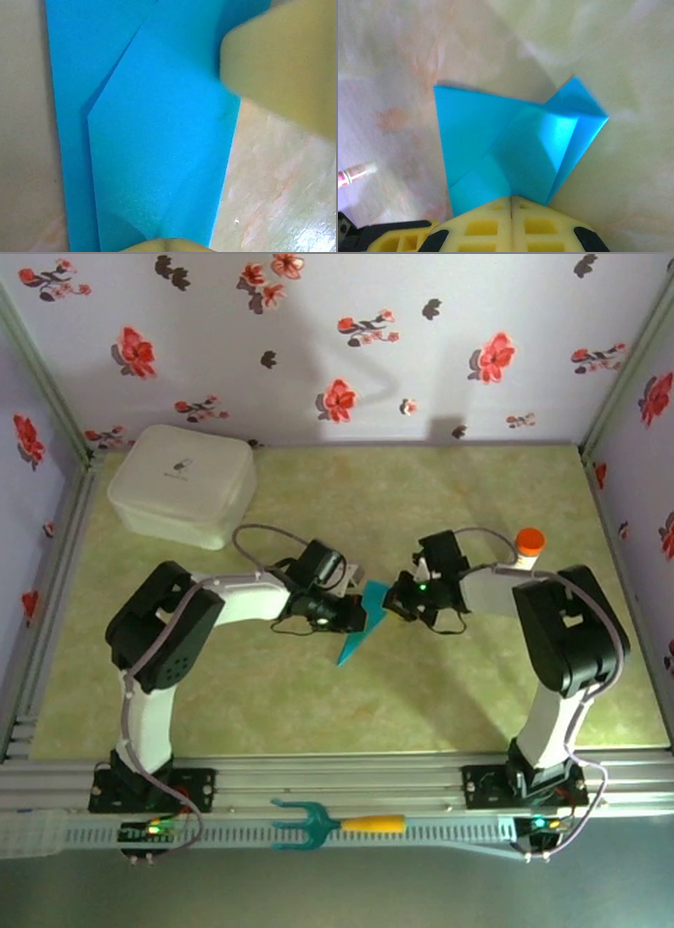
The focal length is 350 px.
From the lens, the paper at (145, 91) is about 86 mm away.
From the lens, the surface at (64, 167) is about 76 mm away.
Of the surface at (80, 133) and the surface at (311, 247), nearest the camera position is the surface at (80, 133).
The surface at (269, 32) is at a depth of 81 mm.
The vector from the surface at (311, 247) to the surface at (130, 63) has a length of 115 mm.
The vector from the paper at (145, 91) to the surface at (80, 133) has a length of 19 mm.
The depth of the surface at (130, 63) is 83 mm.
The distance between the lens and the surface at (248, 127) is 112 mm.
